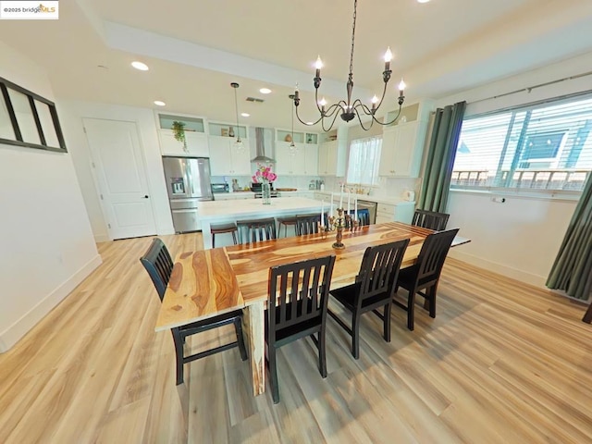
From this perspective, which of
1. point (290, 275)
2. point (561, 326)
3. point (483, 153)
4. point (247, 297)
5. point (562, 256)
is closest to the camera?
point (247, 297)

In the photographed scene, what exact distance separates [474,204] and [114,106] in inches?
259

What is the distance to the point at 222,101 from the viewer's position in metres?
3.58

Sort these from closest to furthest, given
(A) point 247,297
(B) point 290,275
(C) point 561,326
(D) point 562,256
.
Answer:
(A) point 247,297, (B) point 290,275, (C) point 561,326, (D) point 562,256

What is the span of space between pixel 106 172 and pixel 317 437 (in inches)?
209

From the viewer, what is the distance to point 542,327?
6.35ft

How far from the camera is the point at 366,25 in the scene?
80.4 inches

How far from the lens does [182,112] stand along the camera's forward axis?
14.2 feet

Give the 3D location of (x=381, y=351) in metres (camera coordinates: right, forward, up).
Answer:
(0.72, 1.68, -1.09)

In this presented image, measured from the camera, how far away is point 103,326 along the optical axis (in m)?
1.96

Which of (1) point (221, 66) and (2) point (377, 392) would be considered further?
(1) point (221, 66)

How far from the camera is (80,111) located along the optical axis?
3678 millimetres

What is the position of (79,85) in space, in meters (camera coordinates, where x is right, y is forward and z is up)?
(-3.23, 3.00, 2.03)

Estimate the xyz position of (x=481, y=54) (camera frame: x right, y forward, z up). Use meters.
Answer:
(2.03, 2.20, 1.84)

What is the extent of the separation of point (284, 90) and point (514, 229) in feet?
12.5

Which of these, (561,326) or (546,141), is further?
(546,141)

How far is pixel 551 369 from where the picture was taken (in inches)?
60.2

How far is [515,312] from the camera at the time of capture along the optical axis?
2148 mm

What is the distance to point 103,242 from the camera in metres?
4.13

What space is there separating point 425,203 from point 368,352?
9.68ft

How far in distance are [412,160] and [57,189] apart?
17.0 ft

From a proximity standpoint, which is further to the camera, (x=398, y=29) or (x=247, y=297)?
(x=398, y=29)

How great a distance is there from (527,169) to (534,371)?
2446mm
